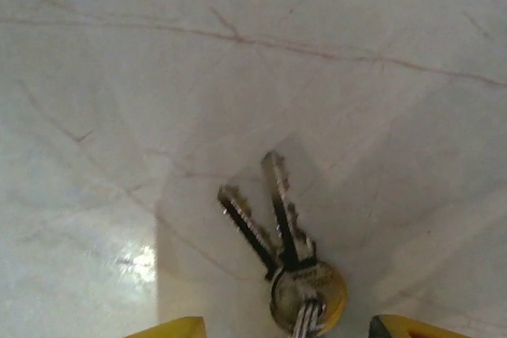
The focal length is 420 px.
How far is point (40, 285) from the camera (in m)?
0.098
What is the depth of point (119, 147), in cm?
8.8
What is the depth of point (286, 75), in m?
0.082
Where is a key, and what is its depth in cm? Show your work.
Pixel: (235, 205)
Edge pixels: (224, 186), (276, 271)
Span in the image = √((276 − 224)² + (271 − 186)²) = 100 px
Real span ≈ 2.2 cm
Depth = focal length × real span / span in the image = 420 × 2.2 / 100 = 9.2 cm
